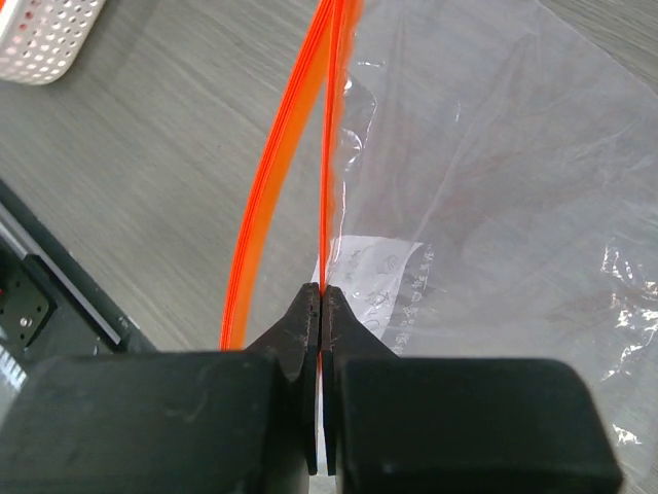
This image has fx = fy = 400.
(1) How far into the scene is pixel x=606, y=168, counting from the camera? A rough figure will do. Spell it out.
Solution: Two hundred sixty-nine millimetres.
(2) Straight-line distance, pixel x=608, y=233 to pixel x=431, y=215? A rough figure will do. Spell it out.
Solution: One hundred eighteen millimetres.
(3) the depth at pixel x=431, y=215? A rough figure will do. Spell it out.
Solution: Three hundred four millimetres.
